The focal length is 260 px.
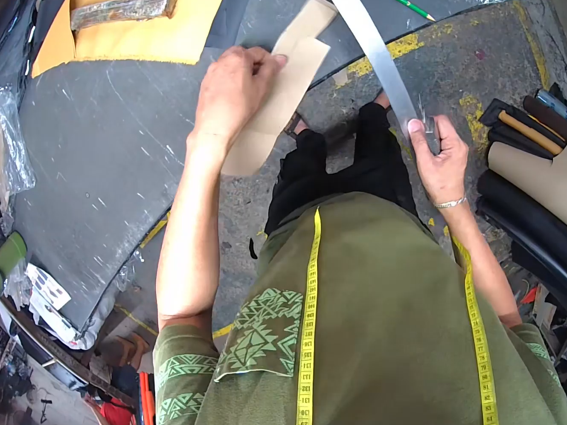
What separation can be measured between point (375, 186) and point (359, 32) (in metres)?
0.36

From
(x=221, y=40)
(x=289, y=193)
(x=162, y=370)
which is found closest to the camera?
(x=162, y=370)

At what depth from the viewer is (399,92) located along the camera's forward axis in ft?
0.88

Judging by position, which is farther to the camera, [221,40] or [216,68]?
[221,40]

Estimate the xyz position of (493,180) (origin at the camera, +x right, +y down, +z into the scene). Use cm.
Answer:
(121.0, -22.8, 117.4)

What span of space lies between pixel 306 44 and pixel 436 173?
235 mm

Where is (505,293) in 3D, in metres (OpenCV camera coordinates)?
(0.324, 0.116, 0.271)

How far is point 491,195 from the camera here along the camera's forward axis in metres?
1.20

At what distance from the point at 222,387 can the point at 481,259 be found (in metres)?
0.36

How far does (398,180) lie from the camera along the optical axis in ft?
1.80

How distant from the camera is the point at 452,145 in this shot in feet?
0.88

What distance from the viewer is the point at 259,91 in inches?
10.43

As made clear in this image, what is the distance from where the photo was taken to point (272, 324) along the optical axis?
0.22m

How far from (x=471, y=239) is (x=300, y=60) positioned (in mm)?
336

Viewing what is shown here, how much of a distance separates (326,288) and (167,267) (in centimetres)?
18.3

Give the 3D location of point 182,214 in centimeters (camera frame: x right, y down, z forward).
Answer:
(-10.9, 0.0, 26.7)

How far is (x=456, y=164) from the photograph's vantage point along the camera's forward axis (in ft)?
0.90

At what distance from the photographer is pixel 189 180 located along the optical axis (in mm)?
259

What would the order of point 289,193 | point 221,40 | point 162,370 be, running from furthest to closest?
point 289,193
point 221,40
point 162,370

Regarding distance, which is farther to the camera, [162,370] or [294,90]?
[294,90]

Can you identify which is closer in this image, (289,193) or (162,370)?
(162,370)

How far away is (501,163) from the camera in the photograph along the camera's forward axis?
1058 mm

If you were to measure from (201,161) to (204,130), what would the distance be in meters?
0.03
